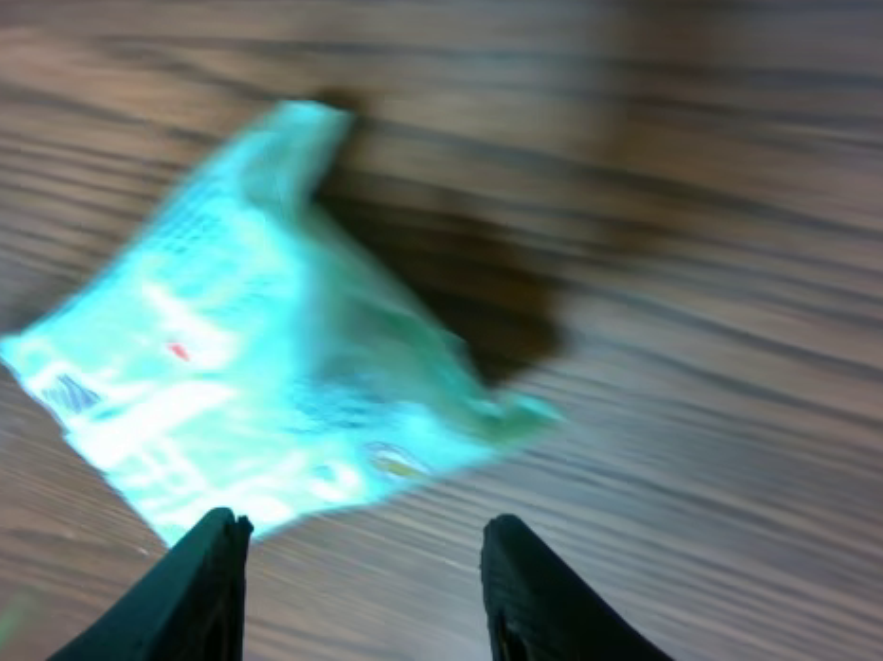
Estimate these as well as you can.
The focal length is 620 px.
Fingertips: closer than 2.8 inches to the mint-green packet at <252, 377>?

yes

